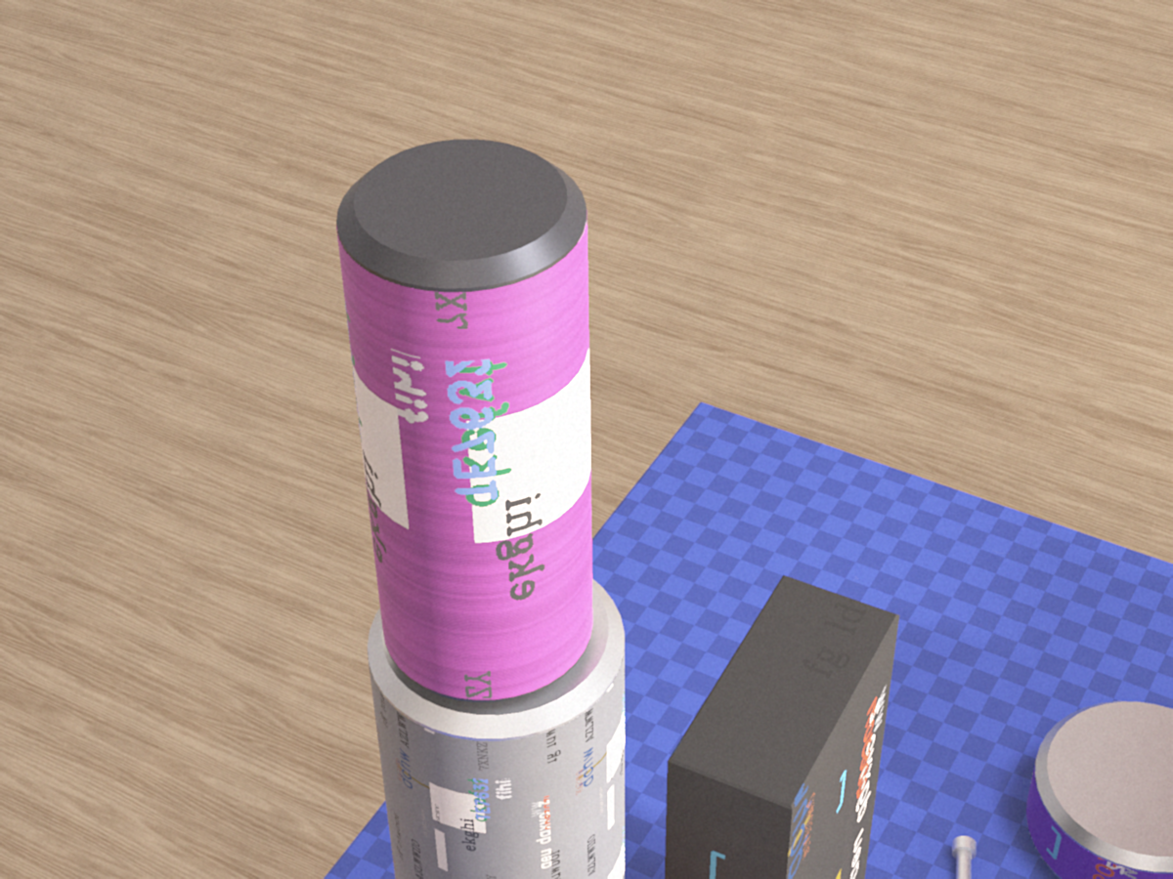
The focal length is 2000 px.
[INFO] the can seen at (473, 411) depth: 425 mm
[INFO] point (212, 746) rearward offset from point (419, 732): 1396 mm
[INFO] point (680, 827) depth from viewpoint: 623 mm
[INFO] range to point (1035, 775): 787 mm
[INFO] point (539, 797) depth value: 506 mm
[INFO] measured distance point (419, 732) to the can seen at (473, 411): 107 mm
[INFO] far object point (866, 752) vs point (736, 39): point (736, 39)
